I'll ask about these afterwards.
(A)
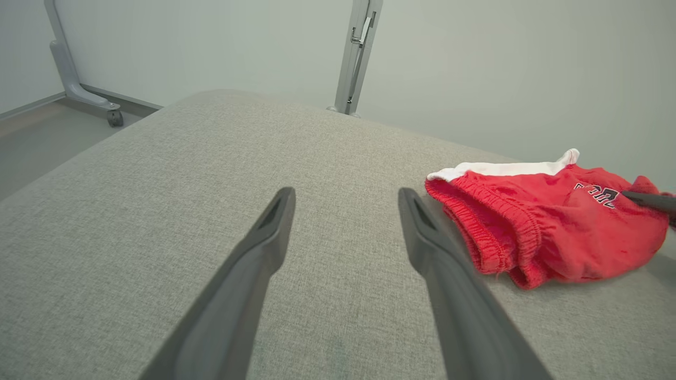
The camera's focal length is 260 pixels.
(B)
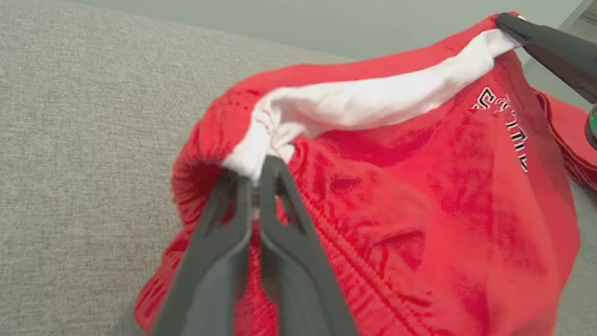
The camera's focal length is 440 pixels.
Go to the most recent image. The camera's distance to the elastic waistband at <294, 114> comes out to 12 cm.
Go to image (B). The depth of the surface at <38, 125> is 18 cm.
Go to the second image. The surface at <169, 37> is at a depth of 29 cm.
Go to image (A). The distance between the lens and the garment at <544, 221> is 19 cm.
